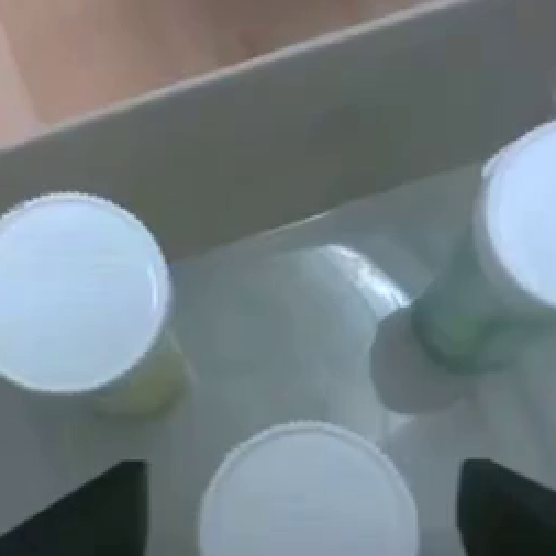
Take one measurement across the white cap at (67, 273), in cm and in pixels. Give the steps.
Physical span: about 2.7 cm
Opposite edges: (67, 194), (67, 392)
Apparent span = 392 - 194 = 198 px
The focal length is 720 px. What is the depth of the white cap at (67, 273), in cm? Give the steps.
Depth = focal length * physical span / apparent span = 720 * 2.7 / 198 = 9.8 cm
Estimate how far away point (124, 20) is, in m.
0.171
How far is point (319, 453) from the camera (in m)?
0.100
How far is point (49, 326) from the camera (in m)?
0.095
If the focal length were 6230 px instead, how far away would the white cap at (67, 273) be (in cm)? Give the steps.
Depth = focal length * physical span / apparent span = 6230 * 2.7 / 198 = 85.0 cm
